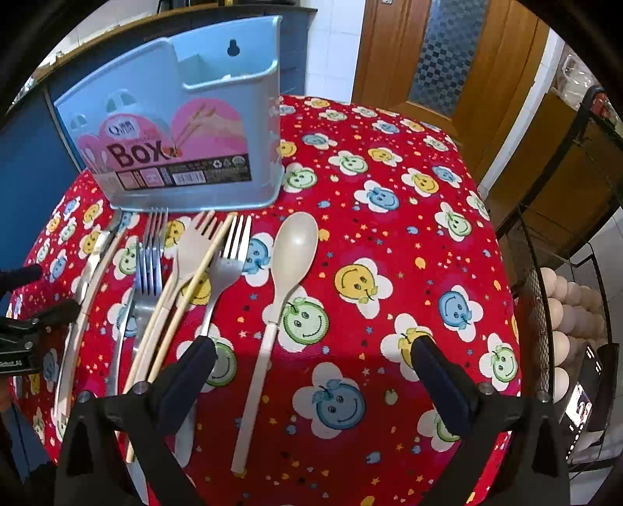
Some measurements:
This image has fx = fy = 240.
Between the blue box at x=175, y=129 and the beige fork at x=195, y=249, the one that comes first in depth is the blue box.
Between the desk at x=408, y=241 and the point at x=368, y=378, the one that comes first in depth is the point at x=368, y=378.
Between the beige spoon at x=288, y=265 and the point at x=413, y=204, the one that comes first in depth is the beige spoon at x=288, y=265.
